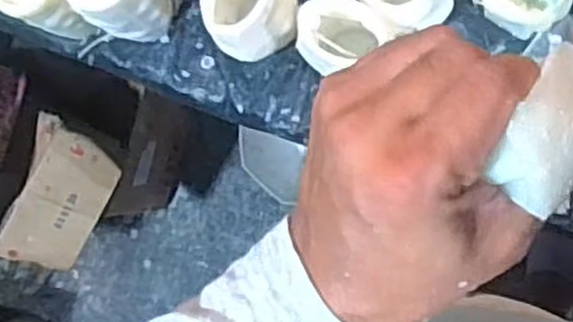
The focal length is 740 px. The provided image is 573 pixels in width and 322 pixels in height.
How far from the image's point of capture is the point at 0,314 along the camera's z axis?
1290 millimetres

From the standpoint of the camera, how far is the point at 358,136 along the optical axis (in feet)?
0.776

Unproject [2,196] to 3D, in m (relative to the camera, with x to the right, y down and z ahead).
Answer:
(-0.339, 0.041, 0.973)

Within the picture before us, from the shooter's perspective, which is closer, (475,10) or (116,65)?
(475,10)

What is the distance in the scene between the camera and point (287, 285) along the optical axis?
0.937 feet

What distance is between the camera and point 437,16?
588 millimetres

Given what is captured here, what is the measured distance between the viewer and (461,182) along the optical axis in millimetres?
235

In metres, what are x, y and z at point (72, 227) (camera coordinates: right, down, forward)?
(-0.263, 0.081, 0.991)

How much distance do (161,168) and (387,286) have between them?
1.086 m

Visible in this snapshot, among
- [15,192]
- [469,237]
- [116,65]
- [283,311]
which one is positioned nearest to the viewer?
[469,237]

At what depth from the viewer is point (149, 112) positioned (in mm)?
1207

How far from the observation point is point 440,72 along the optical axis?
0.243 meters

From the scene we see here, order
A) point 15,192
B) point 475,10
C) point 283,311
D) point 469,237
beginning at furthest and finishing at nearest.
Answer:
point 15,192, point 475,10, point 283,311, point 469,237

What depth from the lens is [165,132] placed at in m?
1.284

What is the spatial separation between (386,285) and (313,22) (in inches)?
15.10

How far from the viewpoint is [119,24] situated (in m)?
0.646

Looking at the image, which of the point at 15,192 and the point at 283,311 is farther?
the point at 15,192

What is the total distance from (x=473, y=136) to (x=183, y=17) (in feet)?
1.719

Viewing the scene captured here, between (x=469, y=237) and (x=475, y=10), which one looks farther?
(x=475, y=10)

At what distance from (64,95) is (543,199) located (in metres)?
0.915

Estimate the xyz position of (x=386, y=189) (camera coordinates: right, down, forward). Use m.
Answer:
(0.031, 0.009, 0.230)

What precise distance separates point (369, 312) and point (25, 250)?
2.562 feet

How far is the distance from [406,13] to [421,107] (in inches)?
14.56
